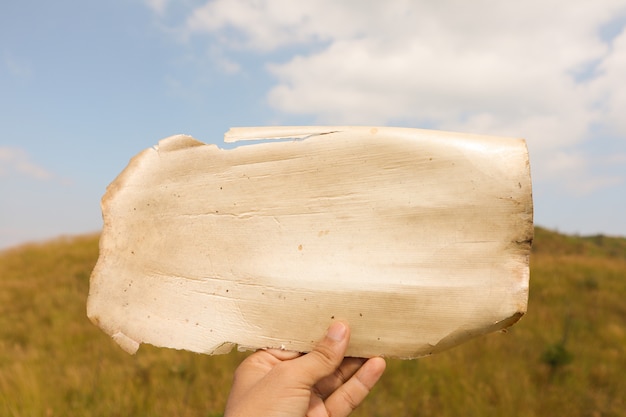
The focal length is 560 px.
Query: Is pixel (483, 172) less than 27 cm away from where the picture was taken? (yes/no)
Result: No.
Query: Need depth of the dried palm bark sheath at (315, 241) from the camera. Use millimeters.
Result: Around 523 mm.
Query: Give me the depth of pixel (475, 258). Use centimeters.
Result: Around 50.9 cm.
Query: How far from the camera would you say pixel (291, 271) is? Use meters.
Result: Around 0.522 m.
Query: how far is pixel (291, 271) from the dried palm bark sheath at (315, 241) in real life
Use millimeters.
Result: Around 36 mm.
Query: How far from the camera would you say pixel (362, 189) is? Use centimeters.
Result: Around 52.2 cm.
